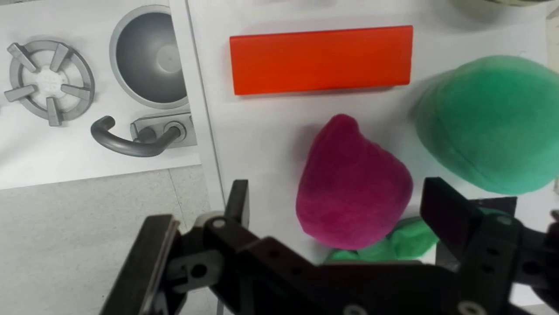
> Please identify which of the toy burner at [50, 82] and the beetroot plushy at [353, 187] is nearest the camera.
the beetroot plushy
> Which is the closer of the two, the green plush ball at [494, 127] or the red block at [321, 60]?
the green plush ball
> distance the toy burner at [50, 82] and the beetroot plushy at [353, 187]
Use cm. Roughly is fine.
~57 cm
